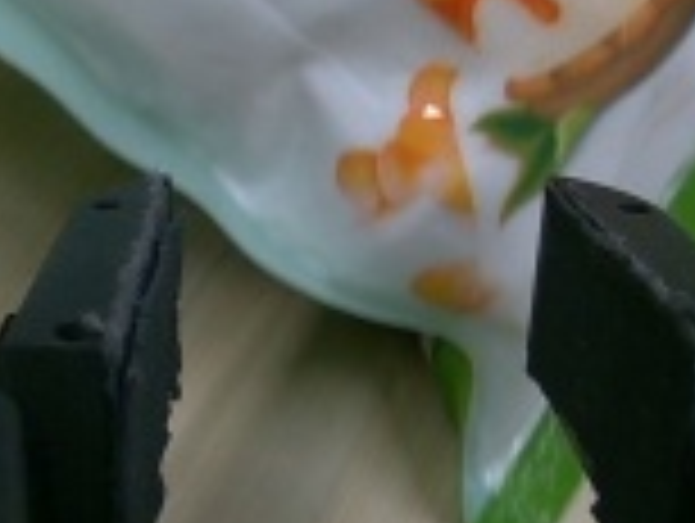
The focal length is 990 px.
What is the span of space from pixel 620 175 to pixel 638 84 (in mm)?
12

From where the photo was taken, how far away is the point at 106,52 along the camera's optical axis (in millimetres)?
120

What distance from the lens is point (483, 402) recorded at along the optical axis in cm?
14.6

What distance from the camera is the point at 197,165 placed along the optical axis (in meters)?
0.115

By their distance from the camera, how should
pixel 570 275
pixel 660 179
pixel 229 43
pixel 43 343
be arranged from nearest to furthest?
pixel 43 343, pixel 570 275, pixel 229 43, pixel 660 179

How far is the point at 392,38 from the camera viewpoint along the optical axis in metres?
0.117

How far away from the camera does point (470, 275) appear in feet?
0.371

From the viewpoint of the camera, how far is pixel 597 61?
122 mm

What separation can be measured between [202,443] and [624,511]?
7.2 centimetres

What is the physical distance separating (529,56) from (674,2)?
0.066 feet

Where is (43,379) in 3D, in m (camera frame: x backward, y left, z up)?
(-0.071, 0.022, -0.009)

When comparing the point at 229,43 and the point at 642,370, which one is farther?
the point at 229,43

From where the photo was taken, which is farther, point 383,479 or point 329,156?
point 383,479

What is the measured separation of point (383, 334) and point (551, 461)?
3.2 cm

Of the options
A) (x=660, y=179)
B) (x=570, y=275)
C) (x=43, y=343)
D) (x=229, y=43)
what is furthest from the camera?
(x=660, y=179)

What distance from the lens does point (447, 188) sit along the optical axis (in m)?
0.123

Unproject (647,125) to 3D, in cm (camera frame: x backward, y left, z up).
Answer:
(-12.0, -3.6, 1.6)

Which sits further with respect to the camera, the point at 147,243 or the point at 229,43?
the point at 229,43

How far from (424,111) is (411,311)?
0.96 inches

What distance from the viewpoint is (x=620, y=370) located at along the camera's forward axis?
85 millimetres

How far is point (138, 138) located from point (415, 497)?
0.068m

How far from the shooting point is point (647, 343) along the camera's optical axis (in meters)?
0.081

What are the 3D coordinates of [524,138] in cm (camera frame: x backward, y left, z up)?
(-12.4, -2.2, 1.5)
